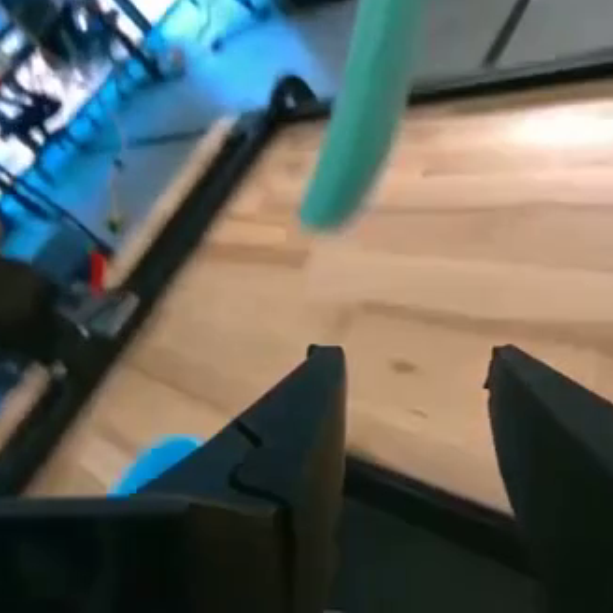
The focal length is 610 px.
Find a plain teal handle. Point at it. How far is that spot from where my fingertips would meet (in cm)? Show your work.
Where the fingertips would meet: at (432, 376), depth ≈ 10.9 cm
Plain teal handle: at (372, 96), depth ≈ 14.3 cm
Forward = object depth - fingertip depth = 14.3 - 10.9 = 3.4 cm
Right of the fingertips ≈ -1.1 cm
Down from the fingertips ≈ -6.0 cm
Total distance = √(forward² + right² + down²) = √(3.4² + (-1.1)² + (-6.0)²) = 7.0 cm
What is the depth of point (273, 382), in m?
0.492
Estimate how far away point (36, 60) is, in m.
3.936
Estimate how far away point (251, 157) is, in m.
0.765
